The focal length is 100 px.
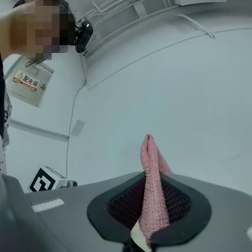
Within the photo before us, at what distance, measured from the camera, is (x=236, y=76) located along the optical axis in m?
0.386

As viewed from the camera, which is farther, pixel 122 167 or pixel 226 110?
pixel 122 167

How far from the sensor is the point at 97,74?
4.504 feet

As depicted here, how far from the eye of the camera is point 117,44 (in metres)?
1.396

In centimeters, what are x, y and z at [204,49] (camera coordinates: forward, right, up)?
(58.5, 68.5, 73.5)

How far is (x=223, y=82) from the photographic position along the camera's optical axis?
442 mm

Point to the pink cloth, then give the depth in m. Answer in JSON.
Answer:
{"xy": [152, 174], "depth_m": 0.094}

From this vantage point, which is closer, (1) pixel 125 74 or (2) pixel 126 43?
(1) pixel 125 74

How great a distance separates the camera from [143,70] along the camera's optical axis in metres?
0.905

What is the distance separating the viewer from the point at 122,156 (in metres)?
0.759

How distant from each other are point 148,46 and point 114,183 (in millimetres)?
1393

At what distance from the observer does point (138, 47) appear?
3.550ft

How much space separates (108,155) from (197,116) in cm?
74.9

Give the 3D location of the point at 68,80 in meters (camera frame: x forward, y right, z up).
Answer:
(1.256, -0.810, 0.606)

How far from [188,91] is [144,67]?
1.775 ft

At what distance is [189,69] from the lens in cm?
62.4

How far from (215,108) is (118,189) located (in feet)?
2.295

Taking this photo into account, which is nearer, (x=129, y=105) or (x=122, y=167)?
(x=122, y=167)
